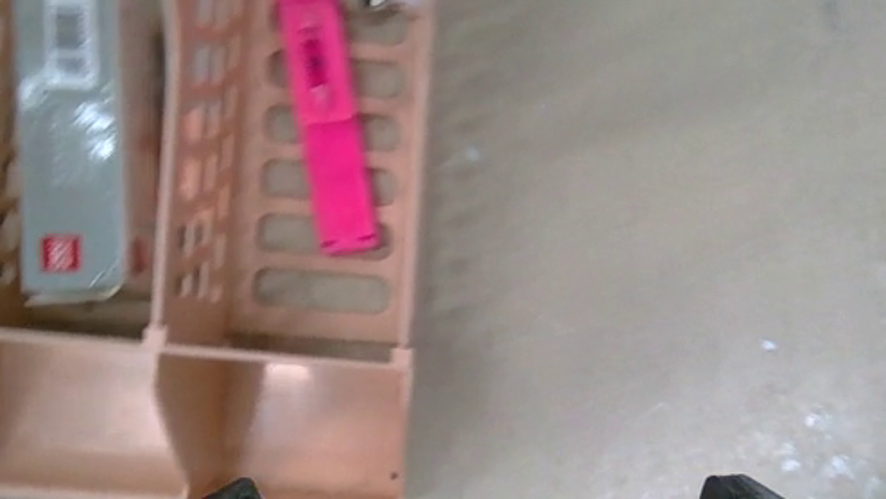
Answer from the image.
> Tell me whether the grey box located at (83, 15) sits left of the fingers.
yes
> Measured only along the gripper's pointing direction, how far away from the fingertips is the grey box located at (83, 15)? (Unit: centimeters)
~19.0 centimeters
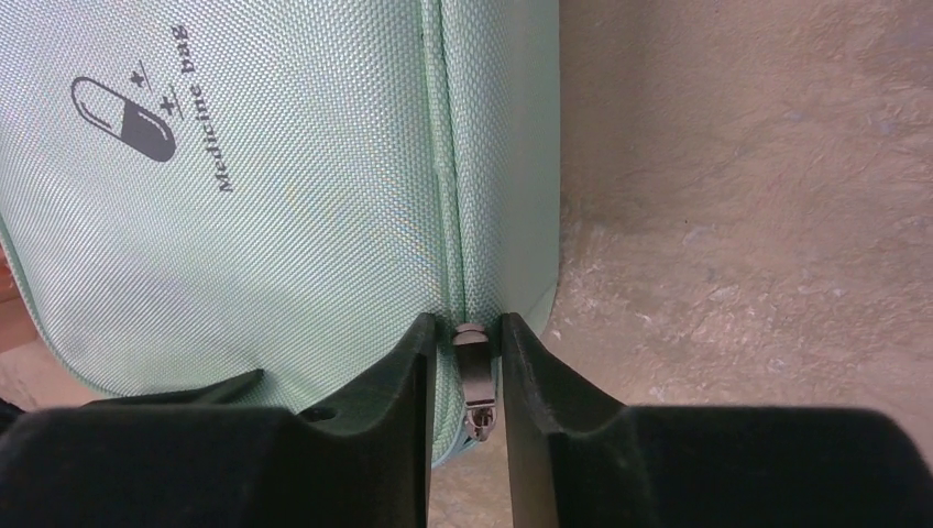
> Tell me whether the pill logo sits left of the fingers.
yes
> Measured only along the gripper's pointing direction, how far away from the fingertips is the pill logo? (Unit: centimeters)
~6.2 centimeters
